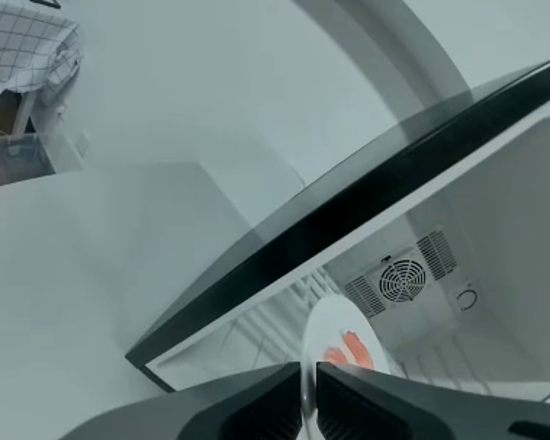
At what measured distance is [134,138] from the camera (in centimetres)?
77.1

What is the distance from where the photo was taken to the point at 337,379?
3.00 inches

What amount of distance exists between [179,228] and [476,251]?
1.859 ft

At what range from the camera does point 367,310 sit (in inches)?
13.60

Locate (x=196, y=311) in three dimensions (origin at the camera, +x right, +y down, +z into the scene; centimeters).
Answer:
(-5.8, 6.4, 14.8)

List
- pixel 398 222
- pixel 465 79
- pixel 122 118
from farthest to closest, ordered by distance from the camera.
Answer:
pixel 122 118
pixel 465 79
pixel 398 222

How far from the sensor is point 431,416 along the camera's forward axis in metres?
0.038

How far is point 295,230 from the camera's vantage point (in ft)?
0.390

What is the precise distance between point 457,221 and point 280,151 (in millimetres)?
516

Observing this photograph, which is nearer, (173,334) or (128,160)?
(173,334)

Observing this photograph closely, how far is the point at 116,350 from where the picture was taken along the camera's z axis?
0.221 m

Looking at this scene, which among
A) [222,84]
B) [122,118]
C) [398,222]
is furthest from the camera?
[122,118]

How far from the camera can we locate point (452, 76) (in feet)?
1.331

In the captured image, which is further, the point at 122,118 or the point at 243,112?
the point at 122,118

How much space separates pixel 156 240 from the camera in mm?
396

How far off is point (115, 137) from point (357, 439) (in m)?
1.079

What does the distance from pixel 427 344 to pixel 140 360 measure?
1.558 ft

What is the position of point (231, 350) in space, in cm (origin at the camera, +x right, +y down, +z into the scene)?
(-6.7, 18.4, 28.0)

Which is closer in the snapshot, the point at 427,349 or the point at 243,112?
the point at 427,349

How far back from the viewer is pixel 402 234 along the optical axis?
30.3cm

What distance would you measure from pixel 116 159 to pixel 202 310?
94.1cm

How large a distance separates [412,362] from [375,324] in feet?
0.381

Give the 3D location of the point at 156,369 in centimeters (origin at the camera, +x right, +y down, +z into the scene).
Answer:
(-13.4, 15.4, 19.1)
